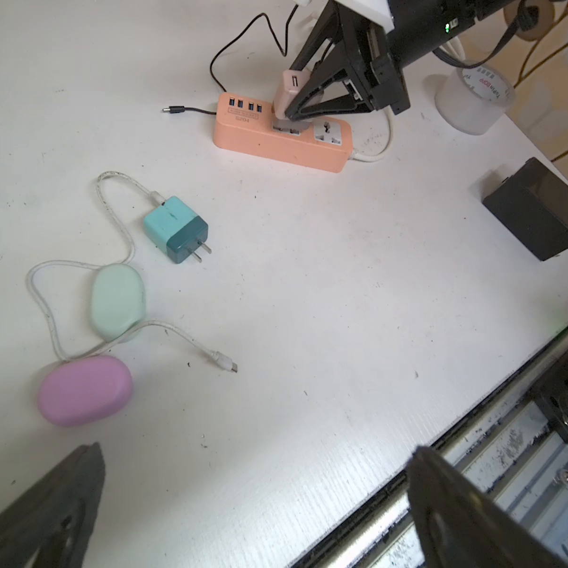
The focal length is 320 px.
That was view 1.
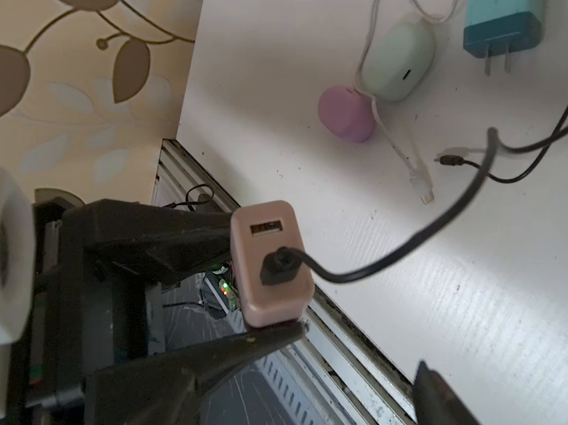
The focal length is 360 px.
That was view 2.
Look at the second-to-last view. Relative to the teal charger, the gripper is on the right.
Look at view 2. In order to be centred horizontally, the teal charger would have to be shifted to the left.
